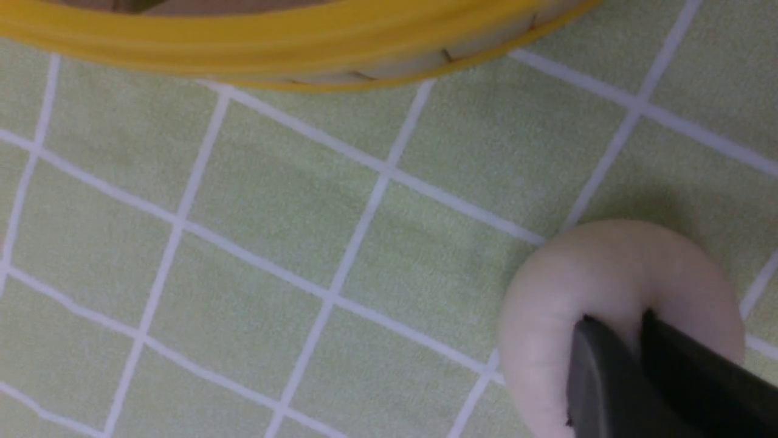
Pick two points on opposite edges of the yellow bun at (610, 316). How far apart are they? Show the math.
Real size ≈ 5.3 cm
Edges: (500, 365), (719, 269)
Size in pixels = √((719 − 500)² + (365 − 269)²) = 239 px
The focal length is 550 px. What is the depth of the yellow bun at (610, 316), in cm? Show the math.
Distance from the camera = focal length × real size ÷ size in pixels = 550 × 5.3 ÷ 239 = 12.2 cm
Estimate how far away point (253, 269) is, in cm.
15.9
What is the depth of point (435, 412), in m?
0.159
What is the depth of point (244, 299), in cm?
16.1
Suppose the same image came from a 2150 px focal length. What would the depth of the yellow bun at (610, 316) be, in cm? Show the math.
Distance from the camera = focal length × real size ÷ size in pixels = 2150 × 5.3 ÷ 239 = 47.7 cm
